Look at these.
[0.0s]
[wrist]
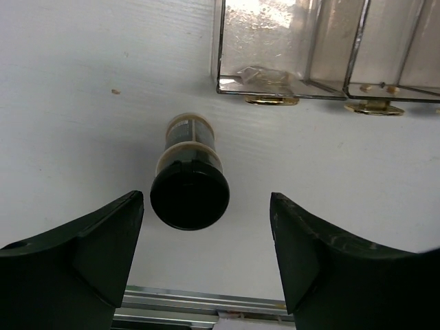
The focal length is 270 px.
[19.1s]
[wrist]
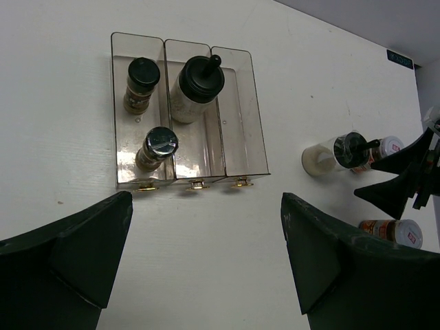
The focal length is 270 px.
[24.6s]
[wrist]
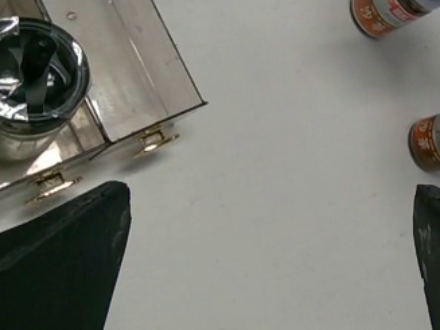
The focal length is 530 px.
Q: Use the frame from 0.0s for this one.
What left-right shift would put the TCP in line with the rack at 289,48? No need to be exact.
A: 6 centimetres right.
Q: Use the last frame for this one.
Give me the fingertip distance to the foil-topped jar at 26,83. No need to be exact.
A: About 19 centimetres.
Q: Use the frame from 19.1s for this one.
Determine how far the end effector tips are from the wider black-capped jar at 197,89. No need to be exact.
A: About 25 centimetres.
